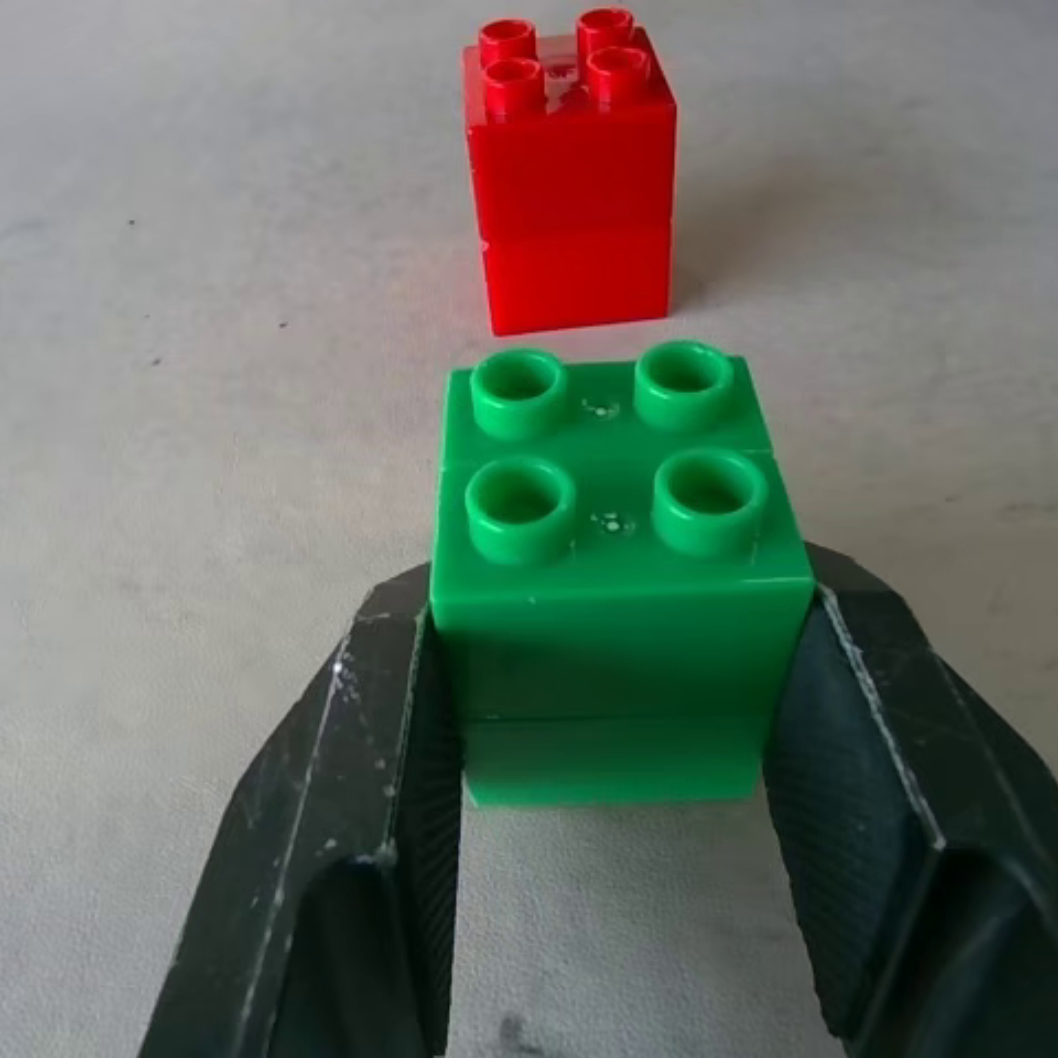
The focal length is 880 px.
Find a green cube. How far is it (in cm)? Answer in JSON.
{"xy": [622, 583], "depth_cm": 7.5}
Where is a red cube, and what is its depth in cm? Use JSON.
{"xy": [569, 115], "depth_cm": 13.2}
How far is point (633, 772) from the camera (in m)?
0.094
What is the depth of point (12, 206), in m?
0.201
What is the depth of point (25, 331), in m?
0.168
